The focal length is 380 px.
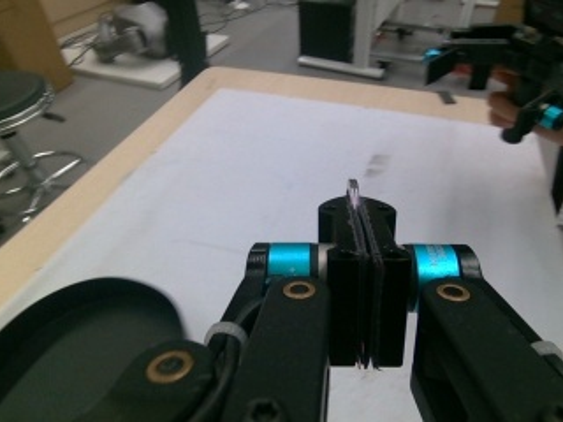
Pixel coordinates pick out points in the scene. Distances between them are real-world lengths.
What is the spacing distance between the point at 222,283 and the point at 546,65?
344 mm

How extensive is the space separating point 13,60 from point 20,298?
6.095 ft

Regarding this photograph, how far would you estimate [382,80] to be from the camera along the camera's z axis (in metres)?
2.077

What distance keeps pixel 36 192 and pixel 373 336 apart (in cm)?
150.4

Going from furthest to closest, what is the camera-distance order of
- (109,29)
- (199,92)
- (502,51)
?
(109,29), (199,92), (502,51)

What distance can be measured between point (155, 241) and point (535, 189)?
446 mm

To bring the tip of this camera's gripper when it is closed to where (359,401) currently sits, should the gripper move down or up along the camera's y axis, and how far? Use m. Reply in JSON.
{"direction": "down", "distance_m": 0.137}

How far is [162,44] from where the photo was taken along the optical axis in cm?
219.5

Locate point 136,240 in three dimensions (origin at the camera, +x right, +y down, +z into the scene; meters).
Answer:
(-0.152, 0.031, 0.420)

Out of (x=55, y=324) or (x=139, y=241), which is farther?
(x=139, y=241)

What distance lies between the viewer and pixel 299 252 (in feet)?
0.293

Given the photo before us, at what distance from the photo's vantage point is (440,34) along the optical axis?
8.015 feet

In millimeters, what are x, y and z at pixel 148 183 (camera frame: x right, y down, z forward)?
(-162, -34, 487)

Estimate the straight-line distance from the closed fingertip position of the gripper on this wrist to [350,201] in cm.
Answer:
1.2

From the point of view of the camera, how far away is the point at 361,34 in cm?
197.2

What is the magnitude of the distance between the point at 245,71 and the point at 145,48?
5.516 ft

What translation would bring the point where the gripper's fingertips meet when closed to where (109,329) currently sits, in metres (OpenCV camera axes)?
(-0.167, 0.095, 0.232)

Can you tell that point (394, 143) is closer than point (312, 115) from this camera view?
Yes

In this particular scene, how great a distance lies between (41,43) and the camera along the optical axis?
1.901 metres

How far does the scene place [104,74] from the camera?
7.051 feet

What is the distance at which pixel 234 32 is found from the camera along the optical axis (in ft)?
8.625

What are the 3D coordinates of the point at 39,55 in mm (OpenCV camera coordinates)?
(-1134, -735, 1902)

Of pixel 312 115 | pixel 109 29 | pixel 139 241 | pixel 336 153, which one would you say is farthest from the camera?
pixel 109 29

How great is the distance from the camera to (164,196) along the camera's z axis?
0.469 meters

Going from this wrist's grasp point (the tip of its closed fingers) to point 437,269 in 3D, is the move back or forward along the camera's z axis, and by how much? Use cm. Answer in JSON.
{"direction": "back", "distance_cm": 3.1}

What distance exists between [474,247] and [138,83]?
207.8 cm

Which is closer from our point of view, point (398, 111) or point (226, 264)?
point (226, 264)
